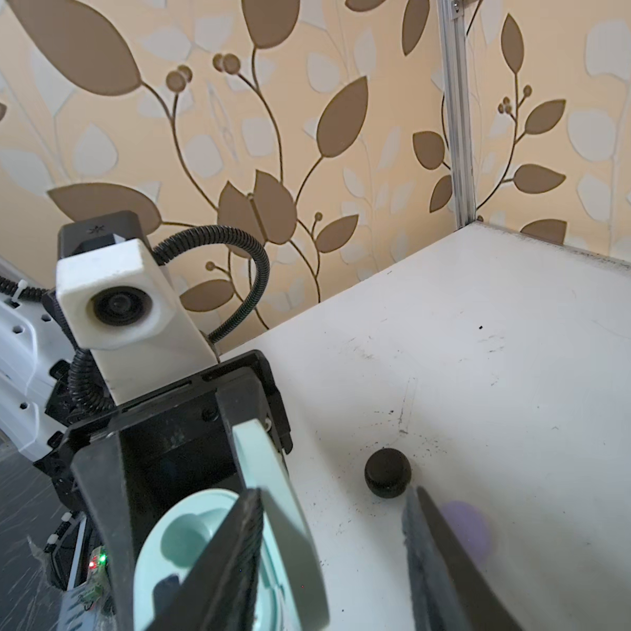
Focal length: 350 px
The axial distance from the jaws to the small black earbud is 192mm.
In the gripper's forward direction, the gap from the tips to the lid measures 22mm.
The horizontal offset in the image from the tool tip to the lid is 20mm to the left.
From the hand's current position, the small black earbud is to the right.
